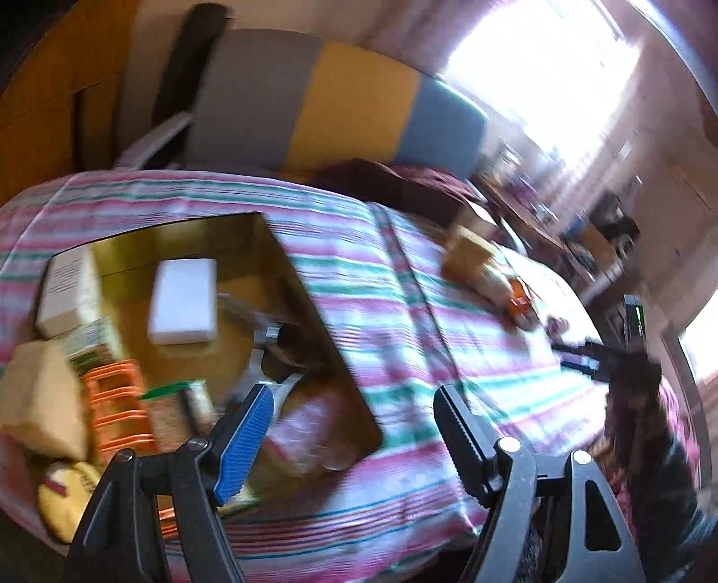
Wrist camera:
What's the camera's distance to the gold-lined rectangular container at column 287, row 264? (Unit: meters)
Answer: Depth: 0.256 metres.
